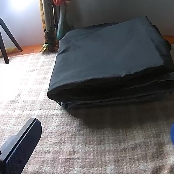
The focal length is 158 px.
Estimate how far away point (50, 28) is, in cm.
44.6
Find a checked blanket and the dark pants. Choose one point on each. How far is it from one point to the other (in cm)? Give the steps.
Checked blanket: at (103, 163), depth ~ 19.5 cm
Dark pants: at (113, 60), depth ~ 27.4 cm
Offset in the image plane ~ 14.9 cm
Depth offset = 27.4 - 19.5 = 7.9 cm
Total distance = sqrt(offset in the image plane**2 + depth offset**2) = sqrt(14.9**2 + 7.9**2) = 16.9 cm
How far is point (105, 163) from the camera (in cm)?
19.4
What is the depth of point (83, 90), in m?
0.254
